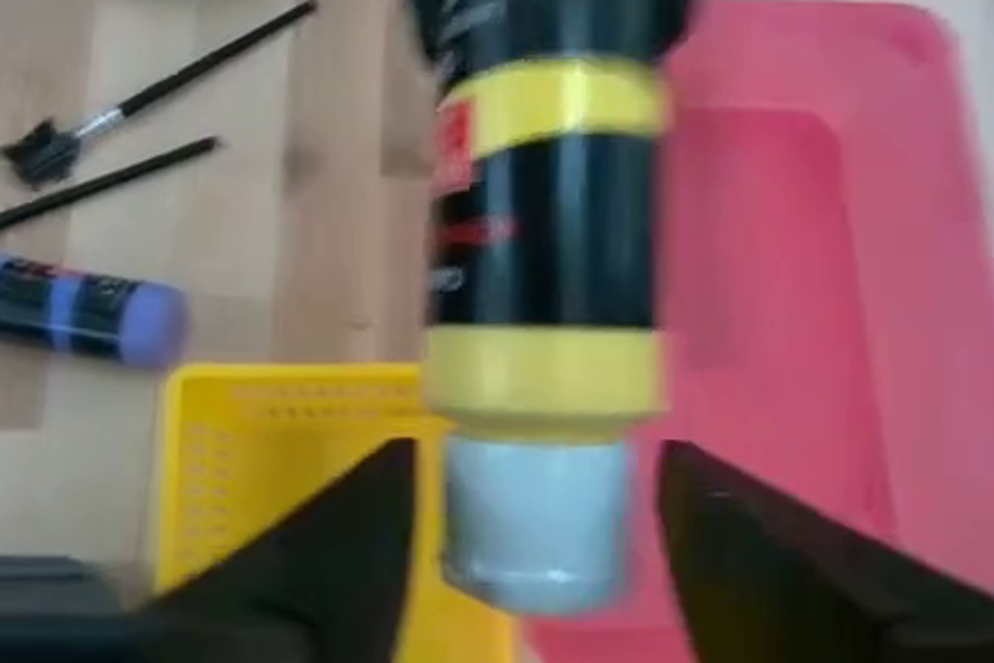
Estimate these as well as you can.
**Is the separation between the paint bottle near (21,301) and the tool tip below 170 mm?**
no

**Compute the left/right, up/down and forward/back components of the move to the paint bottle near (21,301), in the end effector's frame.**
179 mm left, 27 mm down, 167 mm forward

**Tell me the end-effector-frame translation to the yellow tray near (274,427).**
90 mm left, 82 mm down, 172 mm forward

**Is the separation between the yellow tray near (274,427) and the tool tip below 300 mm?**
yes

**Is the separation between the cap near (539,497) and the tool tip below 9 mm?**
no

